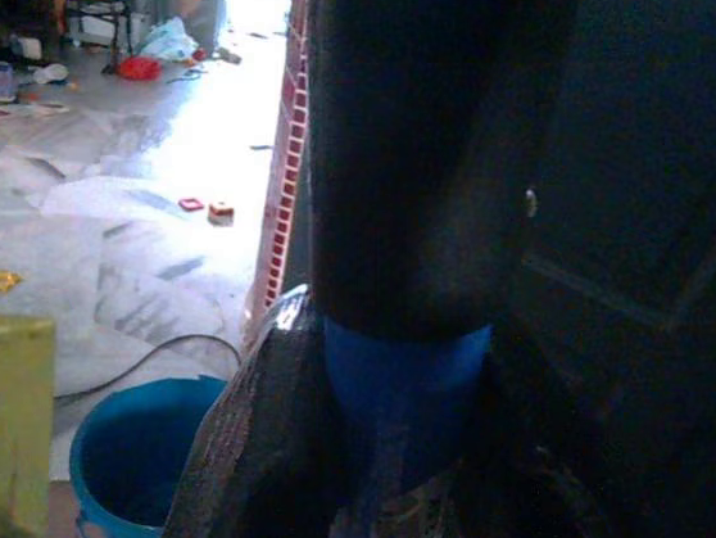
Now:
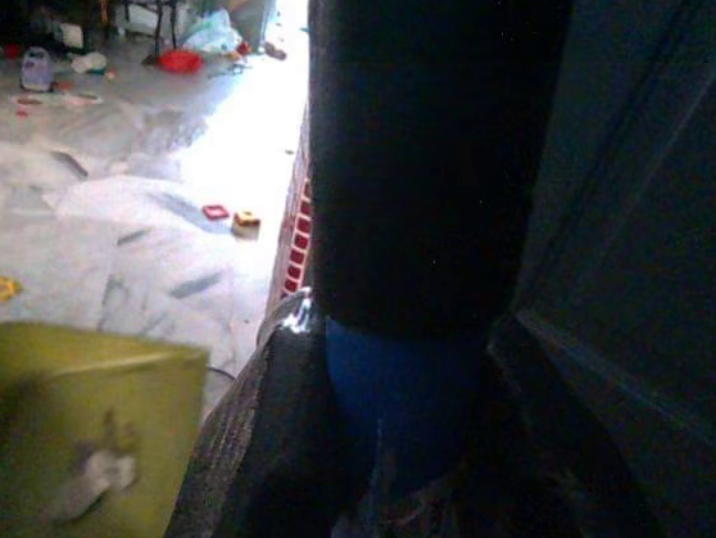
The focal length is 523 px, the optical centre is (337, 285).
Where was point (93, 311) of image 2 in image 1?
[90, 295]
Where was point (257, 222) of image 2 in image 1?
[231, 211]
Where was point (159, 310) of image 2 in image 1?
[151, 291]
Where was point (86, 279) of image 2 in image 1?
[79, 268]
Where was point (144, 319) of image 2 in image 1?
[138, 299]
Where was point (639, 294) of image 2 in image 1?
[540, 196]
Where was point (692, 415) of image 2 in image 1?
[582, 278]
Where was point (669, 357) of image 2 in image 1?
[563, 239]
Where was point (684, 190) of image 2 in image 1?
[560, 117]
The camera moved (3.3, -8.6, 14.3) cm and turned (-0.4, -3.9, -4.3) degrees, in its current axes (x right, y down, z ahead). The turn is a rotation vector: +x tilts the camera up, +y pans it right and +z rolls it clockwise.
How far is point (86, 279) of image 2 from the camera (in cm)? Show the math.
Same point in image 1: (79, 268)
Lens distortion: small
Corrected for the turn = (79, 268) rotated by (0.4, 3.9, 4.3) degrees = (124, 248)
Disparity in x = 124 − 86 = 38 px
Pixels from centre = 124 − 337 = -213 px
Depth = (focal length × move right − pixels from centre × move ahead) ÷ disparity = (523 × 3.3 − (-213) × 14.3) ÷ 38 = (1725.9 − (-3045.9)) ÷ 38 = 4771.8 ÷ 38 = 125.6 cm
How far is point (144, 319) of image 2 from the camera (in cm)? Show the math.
Same point in image 1: (138, 299)
Lens distortion: small
Corrected for the turn = (138, 299) rotated by (0.4, 3.9, 4.3) degrees = (177, 282)
Disparity in y = 282 − 319 = -37 px
Pixels from centre = 282 − 285 = -3 px
Depth = (focal length × move down − pixels from centre × move ahead) ÷ disparity = (523 × (-8.6) − (-3) × 14.3) ÷ (-37) = (-4497.8 − (-42.9)) ÷ (-37) = -4454.9 ÷ (-37) = 120.4 cm
